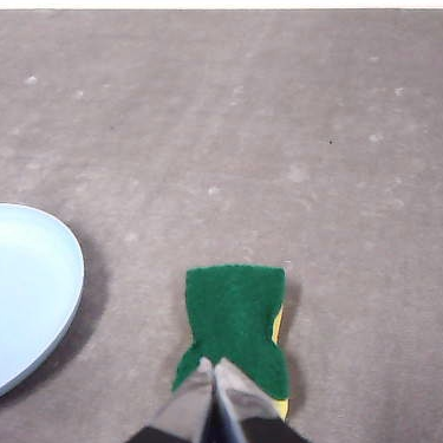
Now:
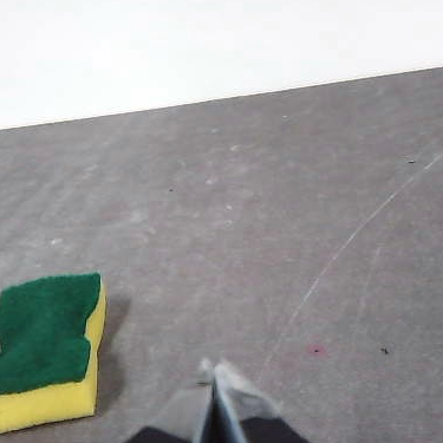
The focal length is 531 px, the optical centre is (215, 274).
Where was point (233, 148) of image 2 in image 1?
[397, 91]
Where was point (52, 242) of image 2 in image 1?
[210, 192]
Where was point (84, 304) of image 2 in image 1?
[272, 304]
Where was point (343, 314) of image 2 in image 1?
out of view
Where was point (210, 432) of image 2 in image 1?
on the gripper
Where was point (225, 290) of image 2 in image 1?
[401, 296]
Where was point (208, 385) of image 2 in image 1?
on the gripper
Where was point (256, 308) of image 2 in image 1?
[437, 328]
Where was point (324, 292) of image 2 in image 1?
out of view
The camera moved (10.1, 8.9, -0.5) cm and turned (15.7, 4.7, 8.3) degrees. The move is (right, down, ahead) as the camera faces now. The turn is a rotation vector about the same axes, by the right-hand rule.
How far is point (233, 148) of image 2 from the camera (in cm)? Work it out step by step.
Match in image 1: (397, 91)
Lens distortion: small
Corrected for the turn = (397, 91) rotated by (-15.7, -4.7, -8.3) degrees = (325, 226)
Shift in x = 325 - 233 = 92 px
Pixels from centre = 325 - 215 = 110 px
Depth = (focal length * move right - pixels from centre * move ahead) / shift = (531 * 10.1 - 110 * (-0.5)) / 92 = (5363.1 - (-55)) / 92 = 5418.1 / 92 = 58.9 cm
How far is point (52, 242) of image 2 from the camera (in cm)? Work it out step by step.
Match in image 1: (210, 192)
Lens distortion: small
Corrected for the turn = (210, 192) rotated by (-15.7, -4.7, -8.3) degrees = (165, 343)
Shift in x = 165 - 52 = 113 px
Pixels from centre = 165 - 215 = -50 px
Depth = (focal length * move right - pixels from centre * move ahead) / shift = (531 * 10.1 - (-50) * (-0.5)) / 113 = (5363.1 - 25) / 113 = 5338.1 / 113 = 47.2 cm
